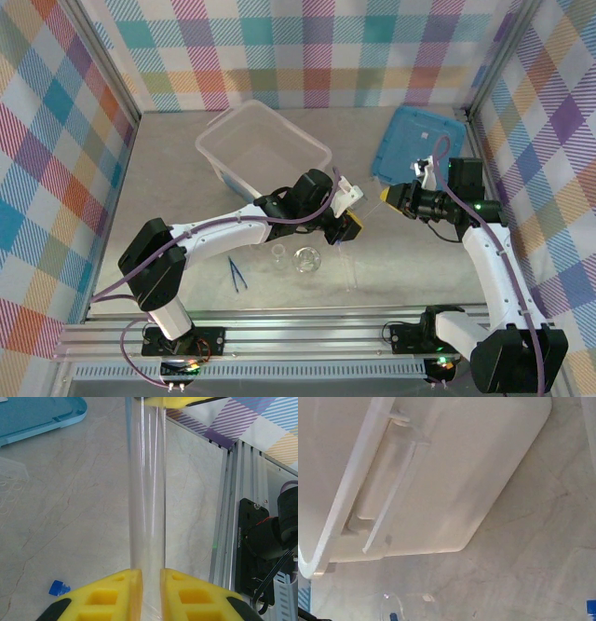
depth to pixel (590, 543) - 30.7 cm
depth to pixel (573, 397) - 33.6 cm
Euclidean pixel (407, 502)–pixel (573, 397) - 16.5 cm
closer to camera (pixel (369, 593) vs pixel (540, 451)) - pixel (540, 451)
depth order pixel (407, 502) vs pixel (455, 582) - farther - pixel (455, 582)
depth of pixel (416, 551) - 37.4 cm
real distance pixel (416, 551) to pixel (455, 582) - 8.1 cm
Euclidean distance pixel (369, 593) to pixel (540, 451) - 35.9 cm
